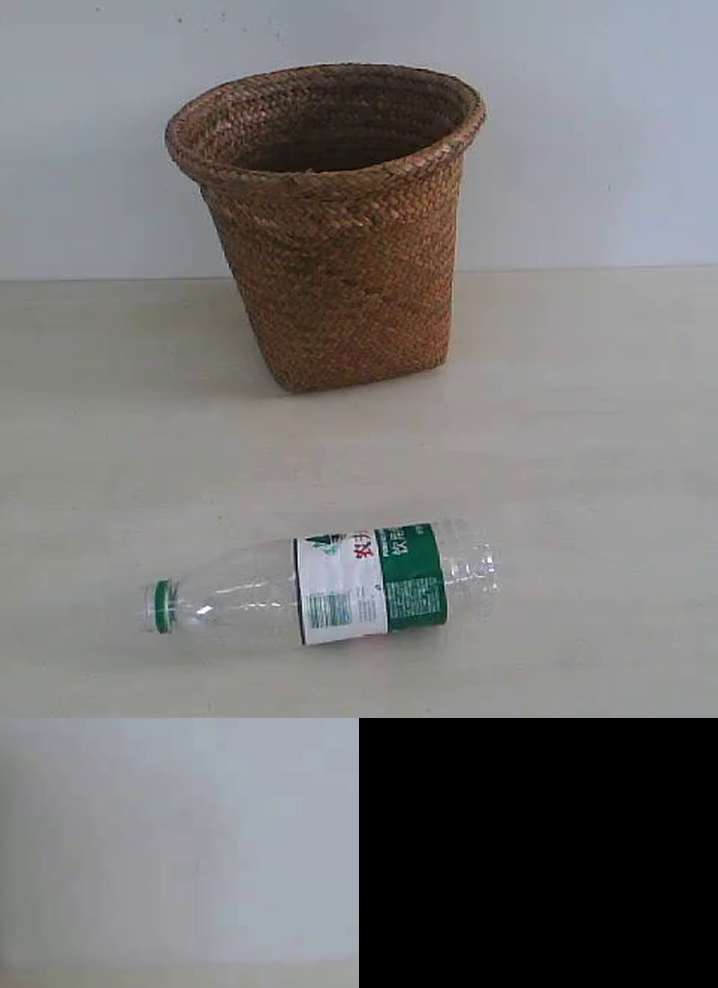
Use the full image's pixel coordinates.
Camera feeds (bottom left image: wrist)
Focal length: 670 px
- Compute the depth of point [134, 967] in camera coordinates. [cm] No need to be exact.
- About 70 centimetres.
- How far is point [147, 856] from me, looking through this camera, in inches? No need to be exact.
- About 26 inches.
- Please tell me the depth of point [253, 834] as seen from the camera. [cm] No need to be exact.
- About 64 centimetres.
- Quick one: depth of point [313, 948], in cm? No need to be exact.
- About 68 centimetres.
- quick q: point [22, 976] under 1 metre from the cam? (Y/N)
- Y.
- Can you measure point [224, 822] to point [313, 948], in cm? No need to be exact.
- About 17 centimetres.
